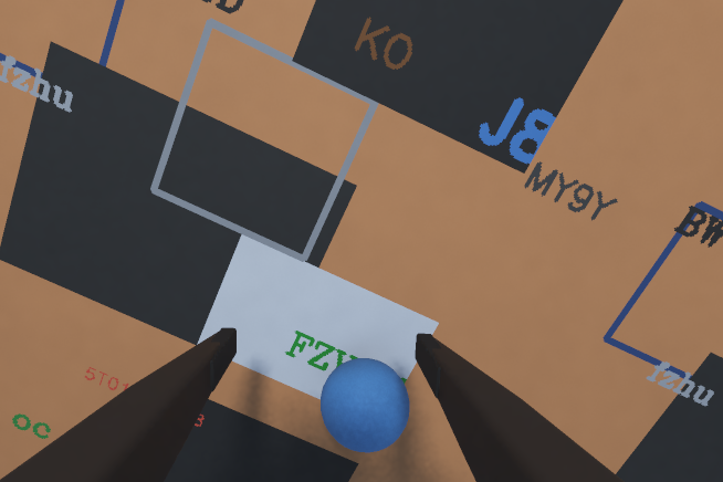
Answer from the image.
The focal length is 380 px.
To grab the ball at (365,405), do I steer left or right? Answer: Right.
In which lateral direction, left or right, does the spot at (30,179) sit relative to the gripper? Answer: Left.
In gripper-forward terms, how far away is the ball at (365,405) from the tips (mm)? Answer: 17 mm.
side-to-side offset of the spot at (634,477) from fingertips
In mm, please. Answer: Right by 158 mm.
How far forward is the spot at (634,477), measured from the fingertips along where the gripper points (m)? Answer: 0.051 m.
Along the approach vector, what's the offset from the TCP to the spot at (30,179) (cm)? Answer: 5.5 cm.
